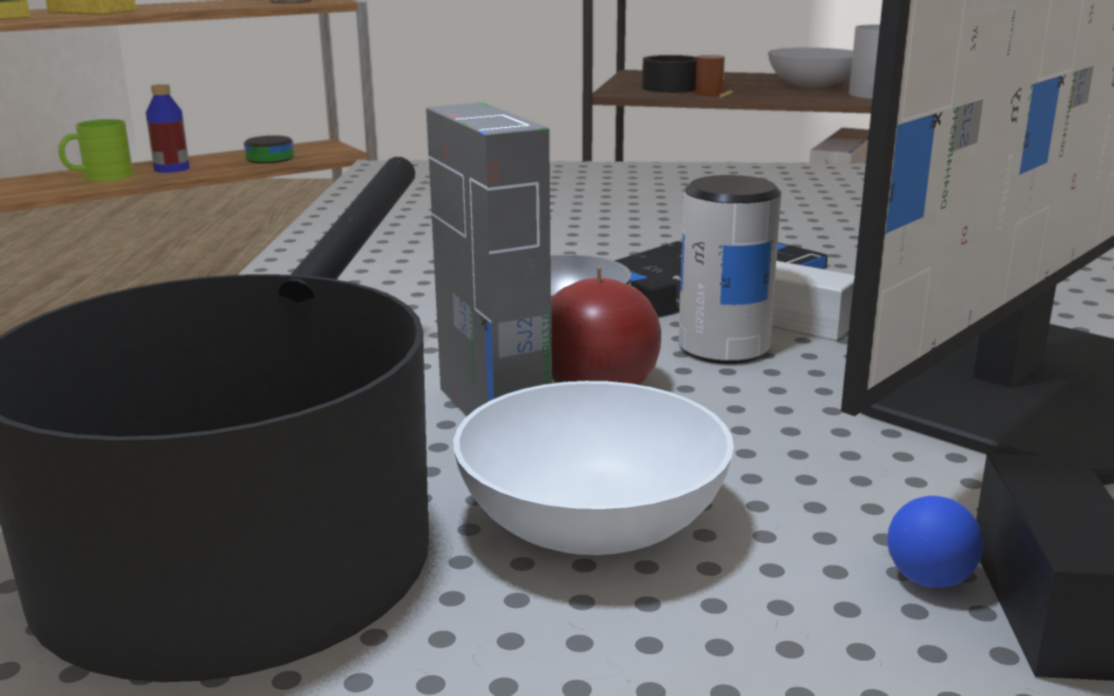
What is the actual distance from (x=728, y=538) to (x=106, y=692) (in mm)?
297

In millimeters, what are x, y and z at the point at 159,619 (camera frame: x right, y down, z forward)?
(-162, 111, 443)

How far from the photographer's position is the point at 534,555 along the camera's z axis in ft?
1.78

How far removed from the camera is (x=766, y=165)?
4.428 ft

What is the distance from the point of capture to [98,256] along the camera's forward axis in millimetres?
4140

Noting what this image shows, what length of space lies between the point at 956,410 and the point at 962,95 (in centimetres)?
23.3

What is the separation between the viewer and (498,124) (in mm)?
604

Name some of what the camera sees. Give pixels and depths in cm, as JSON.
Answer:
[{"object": "bowl", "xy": [593, 464], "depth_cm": 61.2}, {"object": "can", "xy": [728, 267], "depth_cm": 73.6}]

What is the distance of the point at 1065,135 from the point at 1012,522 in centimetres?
26.1

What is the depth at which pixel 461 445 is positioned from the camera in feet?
1.83

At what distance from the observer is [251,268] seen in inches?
38.52

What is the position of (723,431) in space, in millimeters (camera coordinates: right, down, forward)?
(86, 43, 561)

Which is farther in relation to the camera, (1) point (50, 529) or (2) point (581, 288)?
(2) point (581, 288)

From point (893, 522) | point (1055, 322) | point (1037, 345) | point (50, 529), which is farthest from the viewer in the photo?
point (1055, 322)

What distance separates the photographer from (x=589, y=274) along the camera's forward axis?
0.88 metres

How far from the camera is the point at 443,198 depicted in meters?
0.66

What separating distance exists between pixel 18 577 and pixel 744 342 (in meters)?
0.47

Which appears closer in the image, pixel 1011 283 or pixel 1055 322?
pixel 1011 283
